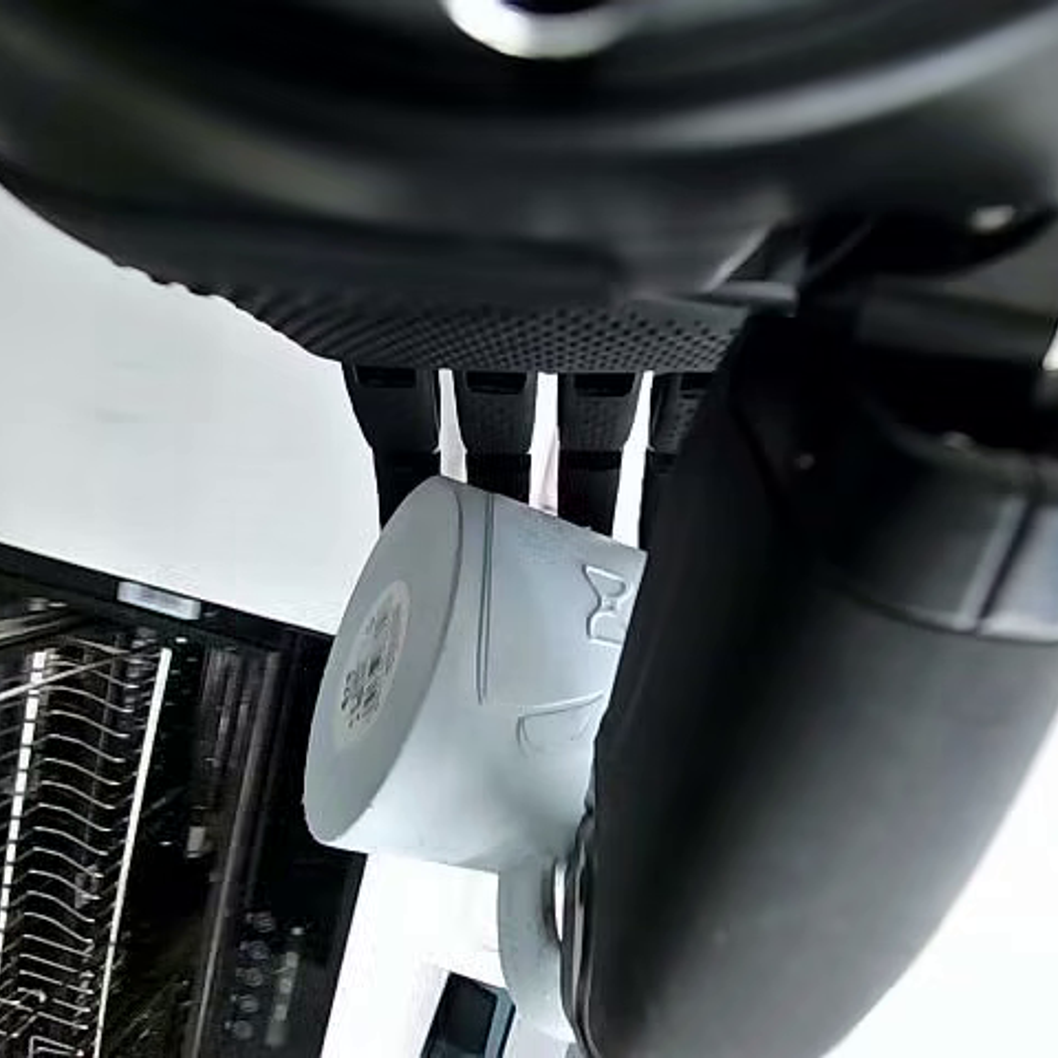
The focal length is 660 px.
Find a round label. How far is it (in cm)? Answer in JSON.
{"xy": [373, 653], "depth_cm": 12.5}
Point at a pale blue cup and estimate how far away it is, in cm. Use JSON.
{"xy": [505, 662], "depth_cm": 10.8}
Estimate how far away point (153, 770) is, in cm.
52.8
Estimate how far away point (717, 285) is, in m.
0.053
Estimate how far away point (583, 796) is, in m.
0.106
